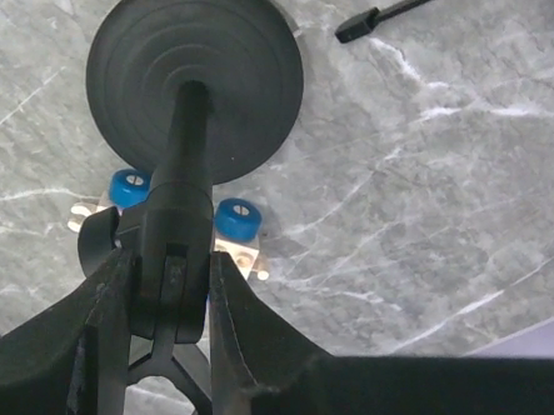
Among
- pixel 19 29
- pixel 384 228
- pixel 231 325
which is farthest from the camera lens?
pixel 384 228

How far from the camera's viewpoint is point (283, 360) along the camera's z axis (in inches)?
3.00

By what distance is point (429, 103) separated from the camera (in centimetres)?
31.3

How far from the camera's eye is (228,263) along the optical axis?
131 mm

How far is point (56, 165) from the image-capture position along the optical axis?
30.6 cm

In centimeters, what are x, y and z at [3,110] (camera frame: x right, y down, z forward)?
(-15.5, -5.5, 28.7)

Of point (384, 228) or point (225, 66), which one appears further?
point (384, 228)

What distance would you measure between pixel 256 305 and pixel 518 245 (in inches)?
12.08

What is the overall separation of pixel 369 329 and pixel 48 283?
0.223 meters

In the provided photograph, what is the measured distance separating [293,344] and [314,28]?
0.761ft

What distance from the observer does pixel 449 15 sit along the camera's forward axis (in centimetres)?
29.1

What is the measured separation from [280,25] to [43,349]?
23.1 cm

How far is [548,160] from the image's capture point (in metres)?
0.340

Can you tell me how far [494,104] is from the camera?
318 millimetres

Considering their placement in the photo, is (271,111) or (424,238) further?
(424,238)

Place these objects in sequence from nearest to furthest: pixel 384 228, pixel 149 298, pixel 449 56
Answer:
pixel 149 298
pixel 449 56
pixel 384 228

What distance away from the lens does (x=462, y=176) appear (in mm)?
339

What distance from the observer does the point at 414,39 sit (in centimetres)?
29.5

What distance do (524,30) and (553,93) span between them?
0.041m

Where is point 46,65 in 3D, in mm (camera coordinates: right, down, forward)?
(-125, -77, 278)

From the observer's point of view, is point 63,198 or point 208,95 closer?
point 208,95

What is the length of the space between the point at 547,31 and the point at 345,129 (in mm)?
111

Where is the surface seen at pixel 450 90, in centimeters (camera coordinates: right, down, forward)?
(9.2, -6.4, 31.2)
